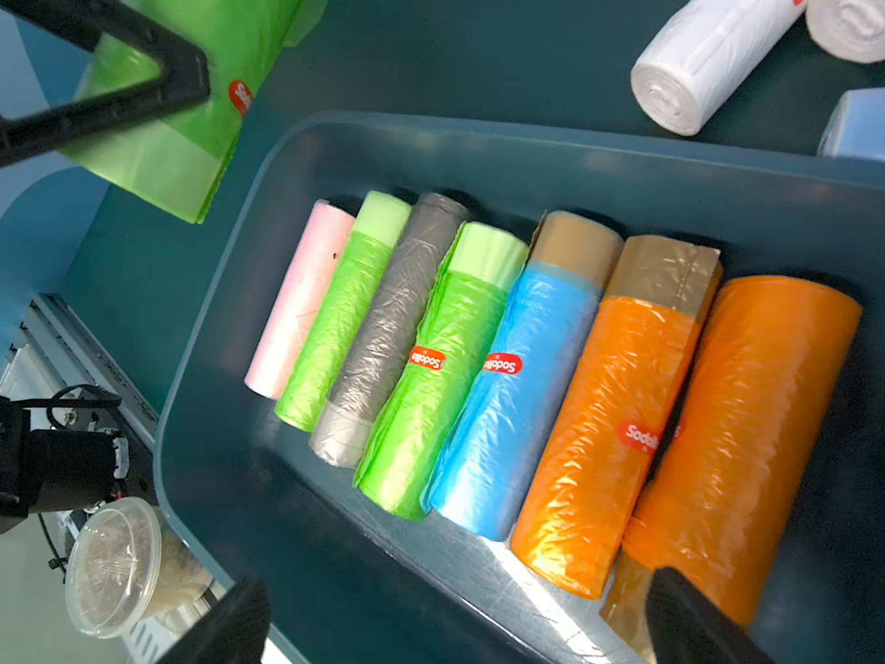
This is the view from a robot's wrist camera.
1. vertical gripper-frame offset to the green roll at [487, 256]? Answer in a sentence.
In the gripper's frame, the green roll at [487, 256] sits relative to its pointing line, up or down, at 1.4 inches up.
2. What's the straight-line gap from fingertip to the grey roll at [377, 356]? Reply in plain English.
Distance from the fingertips to the grey roll at [377, 356]: 6.4 inches.
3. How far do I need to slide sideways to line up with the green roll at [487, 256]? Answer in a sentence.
Compared with the fingertips, the green roll at [487, 256] sits off to the side by 0.8 inches right.
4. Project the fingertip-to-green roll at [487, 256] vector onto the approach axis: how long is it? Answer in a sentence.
In the gripper's forward direction, the gap from the tips to the green roll at [487, 256] measures 6.3 inches.
